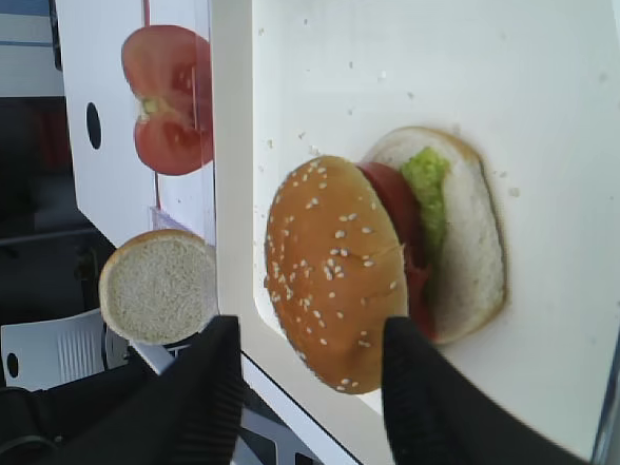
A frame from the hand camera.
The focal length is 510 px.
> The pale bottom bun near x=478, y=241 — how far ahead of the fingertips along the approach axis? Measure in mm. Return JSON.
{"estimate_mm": 73}
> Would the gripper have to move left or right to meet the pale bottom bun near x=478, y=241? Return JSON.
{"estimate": "right"}
